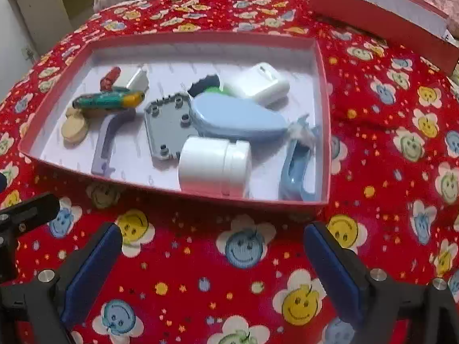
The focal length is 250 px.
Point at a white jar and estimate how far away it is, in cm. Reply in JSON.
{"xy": [214, 163], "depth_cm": 15.1}
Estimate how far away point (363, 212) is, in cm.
15.7
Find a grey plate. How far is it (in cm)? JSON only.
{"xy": [167, 123], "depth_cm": 21.4}
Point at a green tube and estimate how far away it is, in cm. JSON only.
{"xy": [105, 100], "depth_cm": 20.8}
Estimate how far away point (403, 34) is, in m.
0.258
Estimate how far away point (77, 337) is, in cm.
13.1
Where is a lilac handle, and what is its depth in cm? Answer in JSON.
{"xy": [108, 137], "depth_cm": 20.6}
